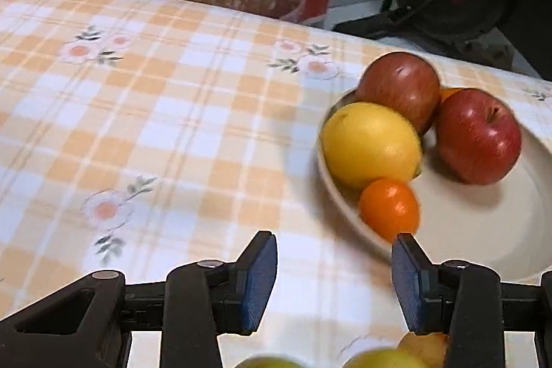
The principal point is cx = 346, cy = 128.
**Question:** Relative to the camera, what is the 3D location of the yellow lemon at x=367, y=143? Give three values in cm along the axes x forward, y left, z up.
**Answer:** (28.2, -2.2, -0.7)

